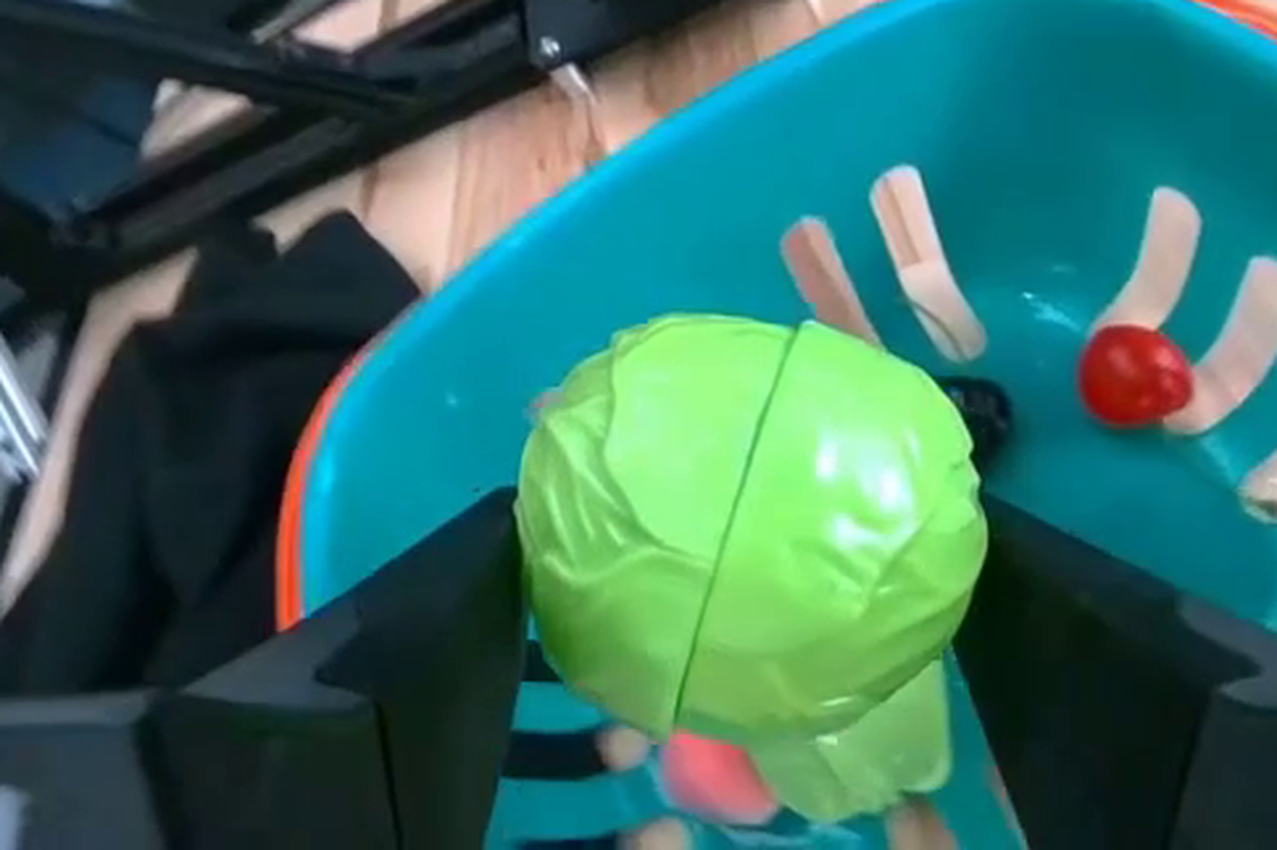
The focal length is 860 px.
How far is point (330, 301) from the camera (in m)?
0.318
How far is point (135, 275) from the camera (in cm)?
46.1
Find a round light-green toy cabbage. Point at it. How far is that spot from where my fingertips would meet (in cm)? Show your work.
Where the fingertips would meet: pixel (748, 524), depth ~ 10.9 cm
Round light-green toy cabbage: pixel (756, 559), depth ~ 8.0 cm
Forward = object depth - fingertip depth = 8.0 - 10.9 = -2.9 cm
Right of the fingertips ~ -0.2 cm
Down from the fingertips ~ -0.2 cm
Total distance = sqrt(forward**2 + right**2 + down**2) = sqrt((-2.9)**2 + (-0.2)**2 + (-0.2)**2) = 2.9 cm
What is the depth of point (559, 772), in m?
0.215
